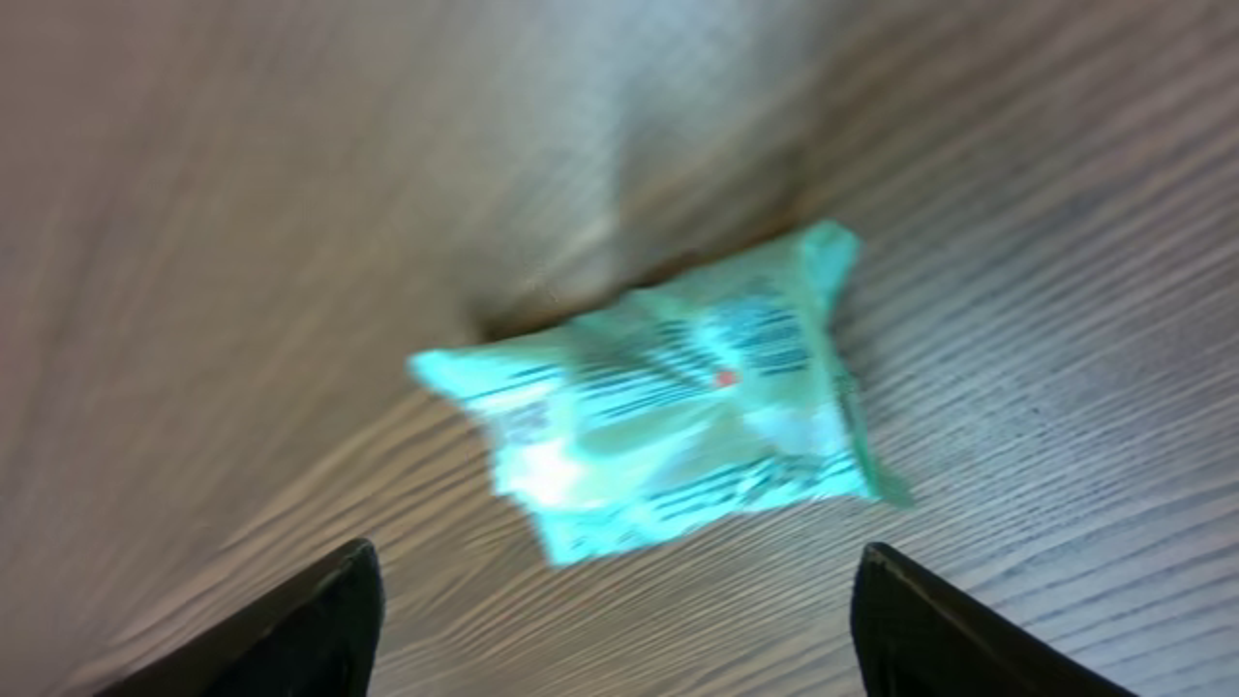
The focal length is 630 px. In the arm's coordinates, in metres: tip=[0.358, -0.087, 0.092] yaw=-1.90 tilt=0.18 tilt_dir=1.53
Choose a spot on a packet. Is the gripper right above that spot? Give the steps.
Packet: pixel (664, 413)
Where the gripper would land: (667, 338)
Error right in the image ≈ 0.001 m
Error up in the image ≈ -0.019 m
Image right, in the arm's axes = (cos(yaw), sin(yaw)) = (cos(-1.90), sin(-1.90)) = (-0.323, -0.946)
Image up, in the arm's axes = (-sin(yaw), cos(yaw)) = (0.946, -0.323)
Move = error right × image right + error up × image up = 0.001 × (-0.323, -0.946) + (-0.019) × (0.946, -0.323) = (-0.018, 0.005) m
Goal = tip + move = (0.358, -0.087) + (-0.018, 0.005) = (0.340, -0.082) m
Distance to move = √((-0.018)² + 0.005²) = 0.019 m
Lined up (within 0.02 m)? 0.019 < 0.02, so yes
